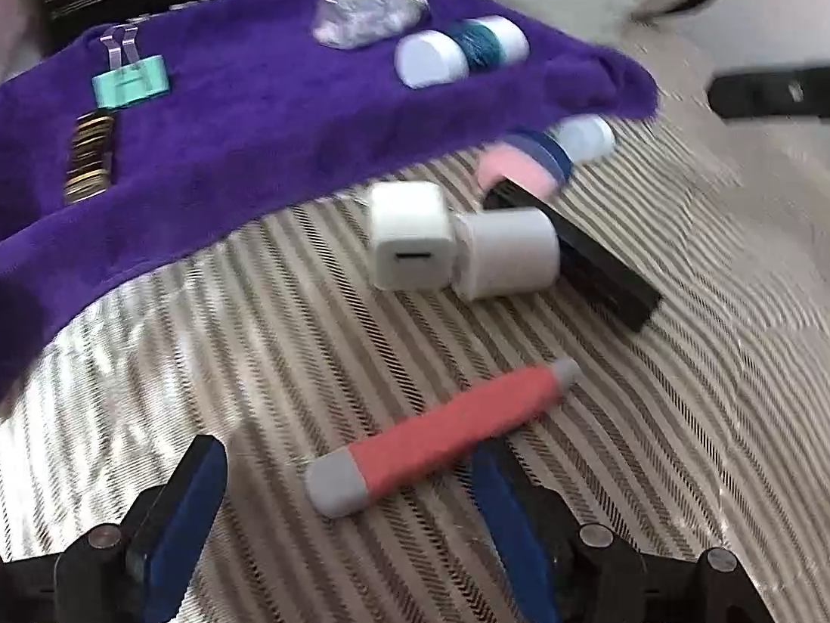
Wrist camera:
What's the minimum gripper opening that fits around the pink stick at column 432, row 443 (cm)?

1.5 centimetres, roughly.

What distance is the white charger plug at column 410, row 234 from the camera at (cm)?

Close to 14.4 centimetres.

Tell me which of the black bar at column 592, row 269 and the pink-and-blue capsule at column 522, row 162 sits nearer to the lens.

The black bar sits closer.

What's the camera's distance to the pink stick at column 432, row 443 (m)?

The camera is 0.119 metres from the pink stick at column 432, row 443.

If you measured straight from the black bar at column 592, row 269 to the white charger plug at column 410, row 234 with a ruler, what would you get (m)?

approx 0.066 metres

